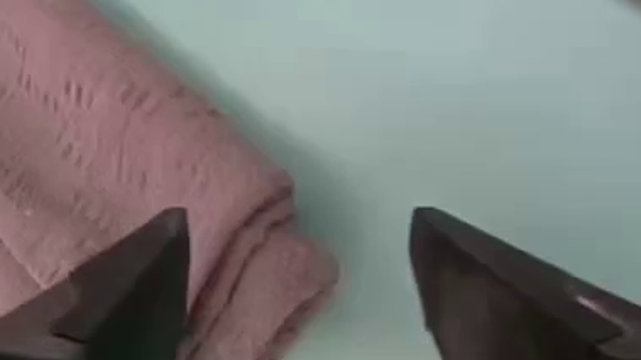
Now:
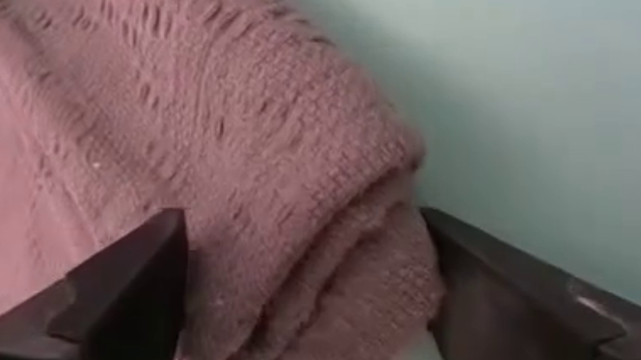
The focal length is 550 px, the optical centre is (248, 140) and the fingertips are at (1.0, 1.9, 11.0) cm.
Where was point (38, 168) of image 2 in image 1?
out of view
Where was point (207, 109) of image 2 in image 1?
[129, 165]
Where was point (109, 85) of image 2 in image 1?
[32, 146]
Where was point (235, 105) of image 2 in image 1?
[155, 162]
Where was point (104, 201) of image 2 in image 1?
[37, 242]
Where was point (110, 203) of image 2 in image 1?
[44, 243]
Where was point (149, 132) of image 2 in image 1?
[75, 184]
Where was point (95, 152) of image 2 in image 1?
[25, 202]
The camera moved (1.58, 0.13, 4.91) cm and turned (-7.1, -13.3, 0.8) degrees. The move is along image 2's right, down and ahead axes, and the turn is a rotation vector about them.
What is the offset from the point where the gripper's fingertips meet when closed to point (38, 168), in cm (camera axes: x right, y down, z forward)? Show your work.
Match in image 1: out of view, so can't triangulate
Estimated depth ≈ 19.2 cm
Right of the camera = (x − centre x) × depth / focal length = (38 − 248) × 19.2 / 550 = -7.3 cm
Down from the camera = (y − centre y) × depth / focal length = (168 − 140) × 19.2 / 550 = 1.0 cm
From the fingertips = (right, down, depth) − fingertips = (-7.3, 1.0, 19.2) − (1.0, 1.9, 11.0) = (-8.3, -0.9, 8.2) cm
Between the fingers? no
